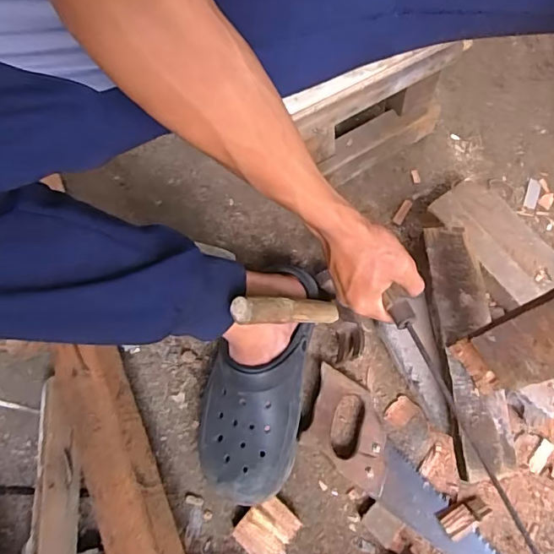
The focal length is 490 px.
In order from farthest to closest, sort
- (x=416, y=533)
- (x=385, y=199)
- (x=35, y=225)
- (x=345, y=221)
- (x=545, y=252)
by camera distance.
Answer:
(x=385, y=199), (x=545, y=252), (x=416, y=533), (x=345, y=221), (x=35, y=225)

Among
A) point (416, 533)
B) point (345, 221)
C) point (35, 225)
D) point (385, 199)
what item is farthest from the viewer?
point (385, 199)

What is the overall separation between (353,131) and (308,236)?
6.45 inches

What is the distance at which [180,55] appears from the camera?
0.973 ft

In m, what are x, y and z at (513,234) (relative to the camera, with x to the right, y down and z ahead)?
(0.329, -0.059, 0.643)

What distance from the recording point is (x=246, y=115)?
1.104 ft

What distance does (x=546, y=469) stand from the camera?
1.949ft

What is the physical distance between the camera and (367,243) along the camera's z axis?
44.3 cm

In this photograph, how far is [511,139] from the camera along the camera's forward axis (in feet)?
2.385

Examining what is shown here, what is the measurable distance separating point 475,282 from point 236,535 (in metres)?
0.395

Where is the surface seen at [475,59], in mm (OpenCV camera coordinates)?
(339, -372, 774)

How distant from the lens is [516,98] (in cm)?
74.8

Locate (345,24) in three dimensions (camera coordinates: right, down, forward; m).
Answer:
(0.053, -0.195, 0.363)

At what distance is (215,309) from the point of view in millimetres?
520

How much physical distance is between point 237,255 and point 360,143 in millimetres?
234

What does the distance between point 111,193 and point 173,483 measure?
398 millimetres

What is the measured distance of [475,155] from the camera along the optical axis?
0.723 meters

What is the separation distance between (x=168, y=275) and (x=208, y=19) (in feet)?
0.753

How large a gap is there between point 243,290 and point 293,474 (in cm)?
24.2

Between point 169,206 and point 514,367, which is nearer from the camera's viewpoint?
point 514,367

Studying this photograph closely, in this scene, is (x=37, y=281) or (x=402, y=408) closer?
(x=37, y=281)

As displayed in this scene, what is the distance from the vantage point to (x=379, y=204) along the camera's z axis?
711 millimetres

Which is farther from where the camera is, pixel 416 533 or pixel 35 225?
pixel 416 533
